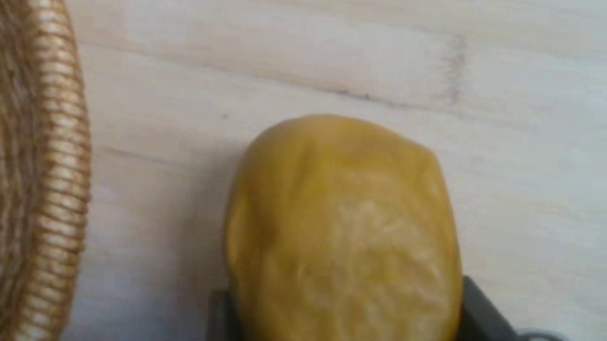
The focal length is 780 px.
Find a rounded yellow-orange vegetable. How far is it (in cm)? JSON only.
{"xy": [345, 265], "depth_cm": 15.6}
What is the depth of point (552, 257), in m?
0.23
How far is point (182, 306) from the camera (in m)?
0.24
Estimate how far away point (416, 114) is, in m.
0.24
